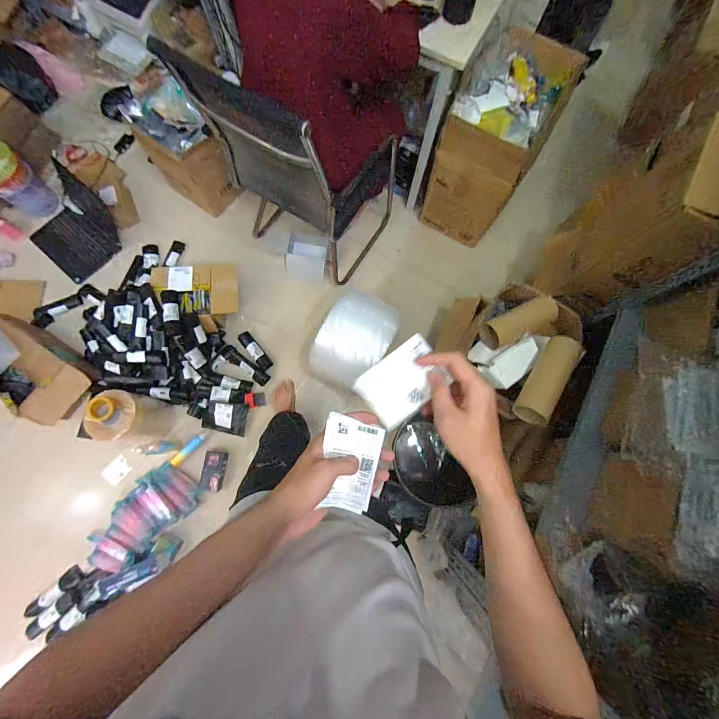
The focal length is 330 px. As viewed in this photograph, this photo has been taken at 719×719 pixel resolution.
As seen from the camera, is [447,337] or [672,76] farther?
[672,76]

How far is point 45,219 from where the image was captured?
1656 mm

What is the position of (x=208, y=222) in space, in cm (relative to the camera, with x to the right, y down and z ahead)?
(-74.2, -67.6, 165.0)

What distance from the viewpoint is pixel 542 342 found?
1.00 m

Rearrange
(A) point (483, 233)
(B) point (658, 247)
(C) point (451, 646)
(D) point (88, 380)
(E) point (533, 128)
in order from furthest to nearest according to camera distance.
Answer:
1. (A) point (483, 233)
2. (D) point (88, 380)
3. (E) point (533, 128)
4. (C) point (451, 646)
5. (B) point (658, 247)

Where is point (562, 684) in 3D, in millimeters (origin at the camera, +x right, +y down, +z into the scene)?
(190, 304, 313)

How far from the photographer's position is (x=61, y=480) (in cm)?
154.7

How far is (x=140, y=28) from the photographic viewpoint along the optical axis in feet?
5.54

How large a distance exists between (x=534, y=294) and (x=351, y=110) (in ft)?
2.87

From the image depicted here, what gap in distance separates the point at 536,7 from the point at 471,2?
0.35 meters

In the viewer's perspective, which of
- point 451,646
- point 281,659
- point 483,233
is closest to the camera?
point 281,659

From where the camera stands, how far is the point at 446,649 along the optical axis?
3.390ft

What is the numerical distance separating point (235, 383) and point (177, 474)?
0.43 meters

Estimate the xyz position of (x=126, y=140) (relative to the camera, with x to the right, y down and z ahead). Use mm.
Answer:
(-1234, -1159, 1773)

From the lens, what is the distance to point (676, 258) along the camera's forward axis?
825 mm

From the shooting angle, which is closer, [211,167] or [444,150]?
[444,150]

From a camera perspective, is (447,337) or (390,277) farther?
(390,277)

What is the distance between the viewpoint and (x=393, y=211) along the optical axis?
1.68m

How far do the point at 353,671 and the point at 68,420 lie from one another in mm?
1652

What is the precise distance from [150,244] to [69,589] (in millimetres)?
1515

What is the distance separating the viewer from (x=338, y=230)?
120.7 cm

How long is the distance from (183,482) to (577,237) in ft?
5.78

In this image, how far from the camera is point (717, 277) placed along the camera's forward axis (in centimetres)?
72.6
